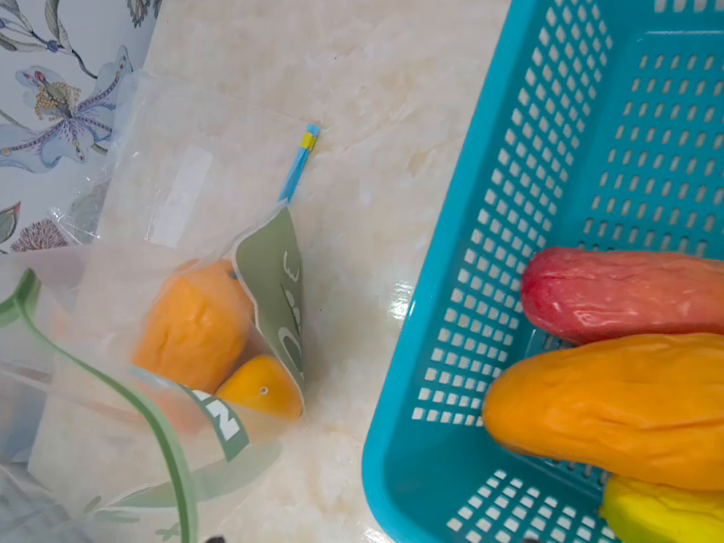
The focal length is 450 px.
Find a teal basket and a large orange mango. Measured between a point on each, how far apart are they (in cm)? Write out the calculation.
Teal basket: pixel (631, 144), depth ≈ 27.9 cm
Large orange mango: pixel (694, 411), depth ≈ 19.4 cm
Offset across the image ≈ 14.0 cm
Depth offset = 27.9 − 19.4 = 8.5 cm
Straight-line distance = √(offset across the image² + depth offset²) = √(14.0² + 8.5²) = 16.4 cm
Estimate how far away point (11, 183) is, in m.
0.565
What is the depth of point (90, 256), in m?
0.592
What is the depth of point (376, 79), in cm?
39.4
